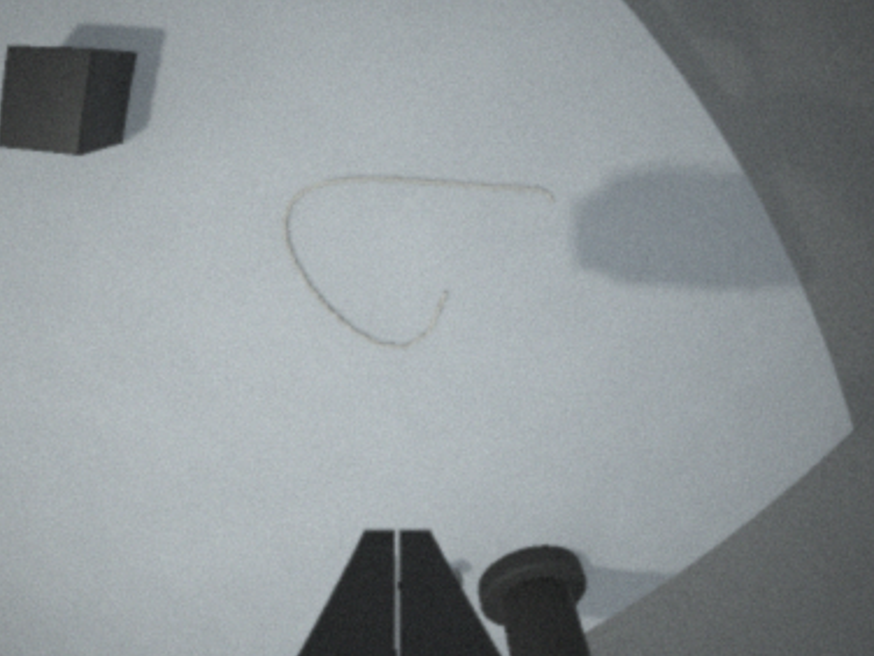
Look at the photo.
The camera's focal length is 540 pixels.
The cube located at (63, 98) left of the gripper? Return a boolean.
True
Which way is the point at (751, 354), left or right of the gripper jaws?
Right
how much left or right till im lined up with the point at (817, 454)
No need to be exact. Write numbers in words.
Right thirty-seven centimetres
How far is the cube located at (63, 98) from the tool's pointing line, up or down, in the wrist camera image? No need to be exact. Write numbers in words.
Up eleven centimetres
Estimate the distance between the camera and the cube located at (63, 98). No need to be exact. Write numbers in words.
Eighteen centimetres
